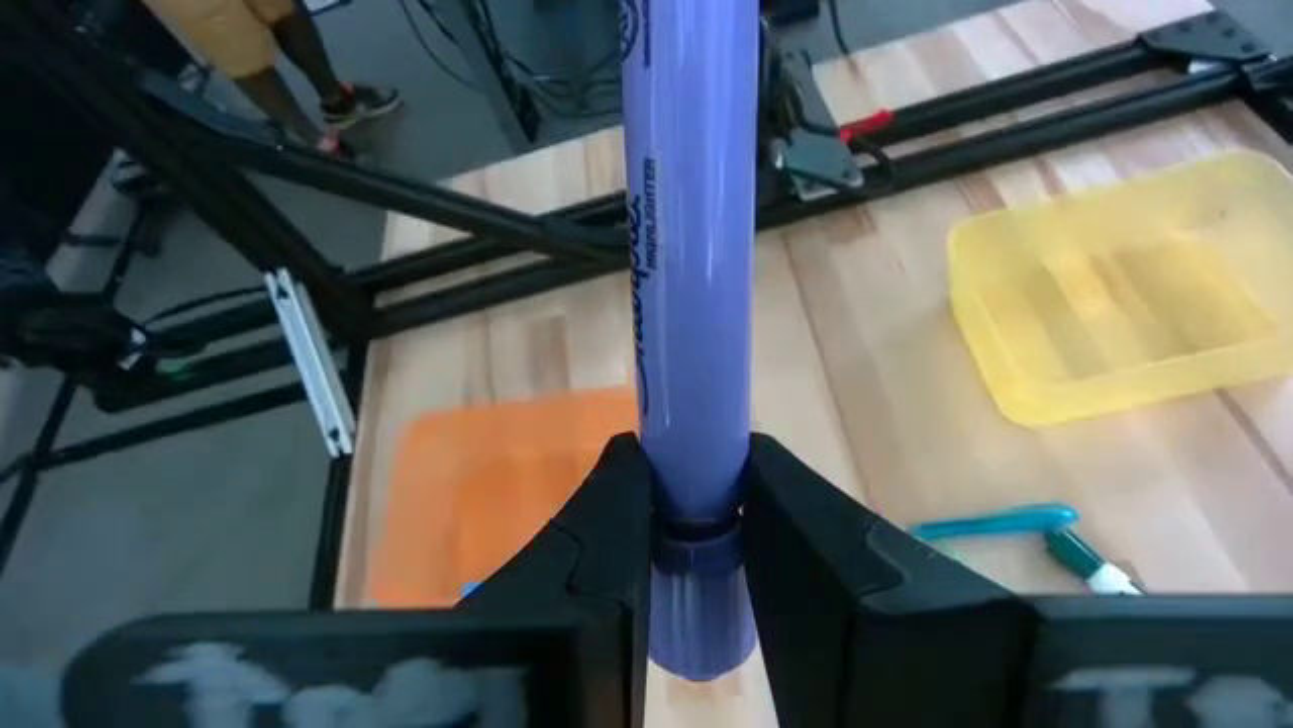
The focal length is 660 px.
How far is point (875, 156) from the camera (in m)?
0.517
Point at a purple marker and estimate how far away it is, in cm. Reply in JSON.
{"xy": [695, 304], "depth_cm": 8.7}
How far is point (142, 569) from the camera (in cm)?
155.9
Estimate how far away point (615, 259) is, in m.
0.539
